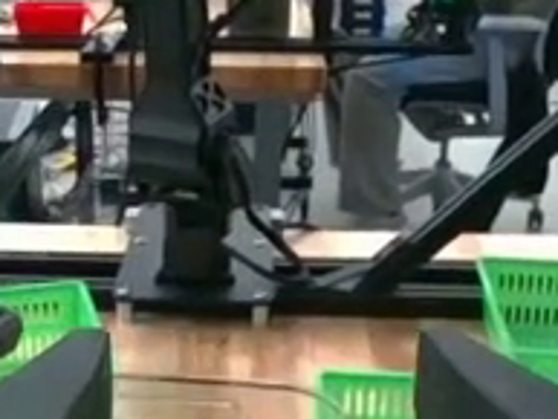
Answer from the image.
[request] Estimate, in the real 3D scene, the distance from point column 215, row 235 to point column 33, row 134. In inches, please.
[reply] 59.3 inches or so.
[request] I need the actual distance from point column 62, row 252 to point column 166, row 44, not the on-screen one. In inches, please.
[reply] That's roughly 10.9 inches.
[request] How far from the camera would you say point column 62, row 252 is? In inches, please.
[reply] Close to 32.8 inches.
